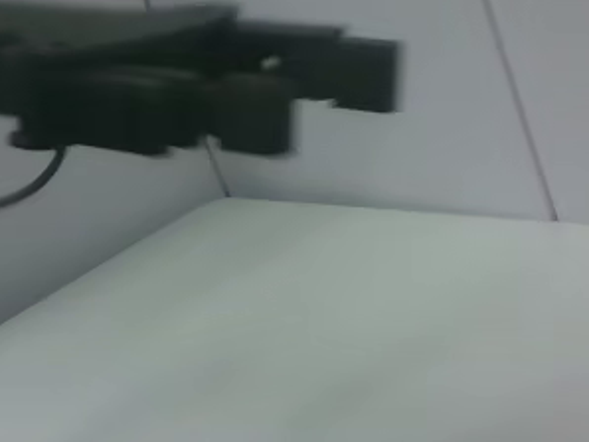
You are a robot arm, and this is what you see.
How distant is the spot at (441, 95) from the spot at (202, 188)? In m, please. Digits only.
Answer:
0.357
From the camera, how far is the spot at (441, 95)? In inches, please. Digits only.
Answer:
29.8
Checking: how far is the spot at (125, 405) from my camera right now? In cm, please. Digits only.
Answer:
72.2
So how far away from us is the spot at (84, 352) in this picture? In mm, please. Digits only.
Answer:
837
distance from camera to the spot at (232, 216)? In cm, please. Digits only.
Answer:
100.1
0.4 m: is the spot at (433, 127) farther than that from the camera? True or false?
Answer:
True.
